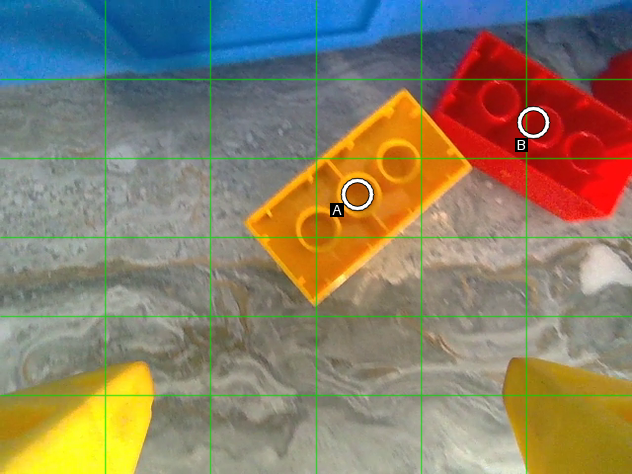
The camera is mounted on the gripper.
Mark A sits 0.06 m from the gripper's fingertips.
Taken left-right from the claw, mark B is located 0.07 m to the right.
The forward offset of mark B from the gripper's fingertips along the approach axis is 0.06 m.
